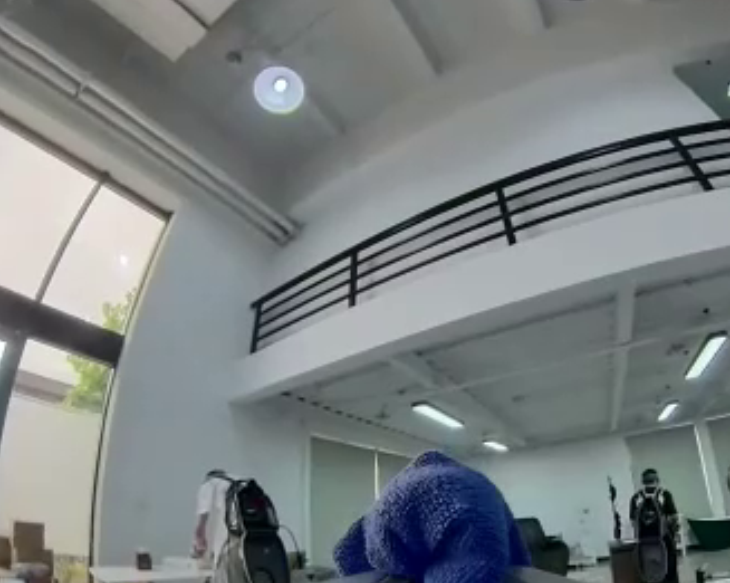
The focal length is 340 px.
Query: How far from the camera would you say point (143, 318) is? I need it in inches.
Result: 136.5 inches
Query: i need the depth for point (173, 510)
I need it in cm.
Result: 276.1 centimeters
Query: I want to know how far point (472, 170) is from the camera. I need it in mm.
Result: 3464 millimeters
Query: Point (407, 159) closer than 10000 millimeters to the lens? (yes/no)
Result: yes
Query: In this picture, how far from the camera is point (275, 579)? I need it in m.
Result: 1.562 meters
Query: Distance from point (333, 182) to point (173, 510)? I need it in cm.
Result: 417.3 centimeters
